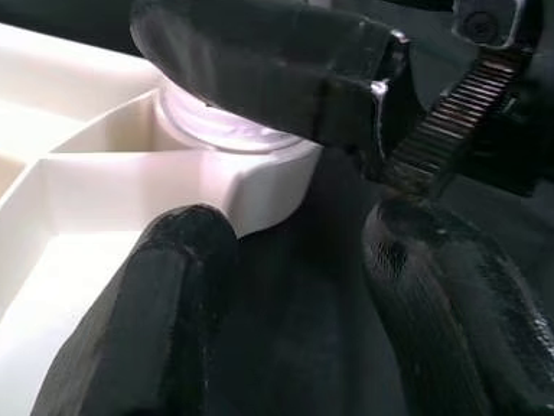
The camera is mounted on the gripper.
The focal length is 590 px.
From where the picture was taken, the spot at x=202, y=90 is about 12.3 cm away.
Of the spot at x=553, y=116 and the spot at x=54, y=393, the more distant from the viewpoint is the spot at x=553, y=116.
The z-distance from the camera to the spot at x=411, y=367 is 7.7 cm.
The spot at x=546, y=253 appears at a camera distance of 19.3 cm.
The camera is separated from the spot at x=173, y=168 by 14.1 cm.
